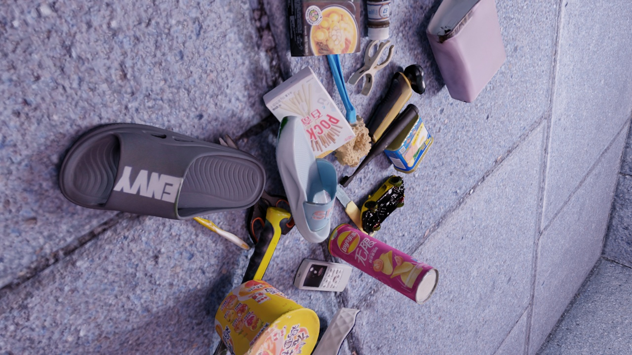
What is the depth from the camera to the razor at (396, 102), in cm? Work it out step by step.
Edges: (422, 69), (367, 127)
Actual size parallel to the image plane: about 15.3 cm
Apparent size = sqrt((422 - 367)^2 + (127 - 69)^2) = 80 px
Focal length: about 450 px
Depth = focal length * actual size / apparent size = 450 * 15.3 / 80 = 86.1 cm
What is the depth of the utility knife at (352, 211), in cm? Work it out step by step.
Edges: (335, 194), (365, 232)
Actual size parallel to the image plane: about 9.9 cm
Apparent size = sqrt((365 - 335)^2 + (232 - 194)^2) = 48 px
Depth = focal length * actual size / apparent size = 450 * 9.9 / 48 = 92.8 cm
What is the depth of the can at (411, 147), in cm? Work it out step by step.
Edges: (427, 129), (393, 166)
Actual size parallel to the image plane: about 10.2 cm
Apparent size = sqrt((427 - 393)^2 + (166 - 129)^2) = 50 px
Depth = focal length * actual size / apparent size = 450 * 10.2 / 50 = 91.8 cm
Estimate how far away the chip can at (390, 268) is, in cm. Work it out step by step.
Edges: (331, 232), (434, 290)
Actual size parallel to the image plane: about 22.1 cm
Apparent size = sqrt((434 - 331)^2 + (290 - 232)^2) = 118 px
Depth = focal length * actual size / apparent size = 450 * 22.1 / 118 = 84.3 cm
